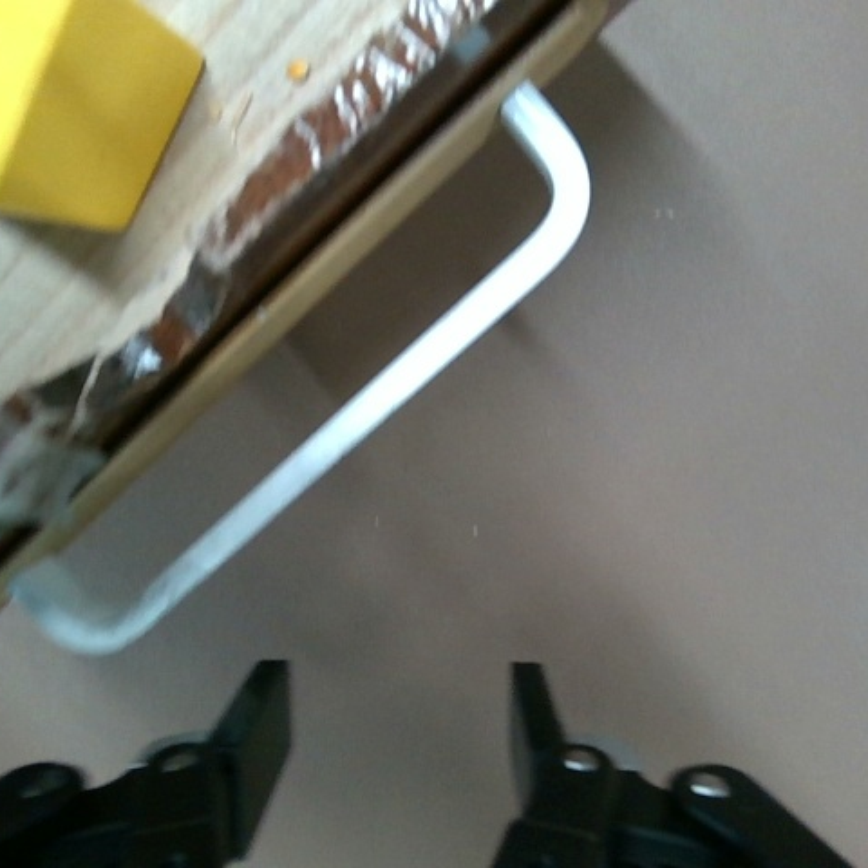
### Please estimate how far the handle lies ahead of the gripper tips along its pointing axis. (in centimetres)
Estimated 0.6 cm.

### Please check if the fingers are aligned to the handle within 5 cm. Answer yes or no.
no

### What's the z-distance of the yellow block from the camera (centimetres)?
I'd say 13.2 cm.

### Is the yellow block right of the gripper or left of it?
Left, no doubt.

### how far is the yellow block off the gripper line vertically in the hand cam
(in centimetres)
Shift 12.8 cm up to line up.

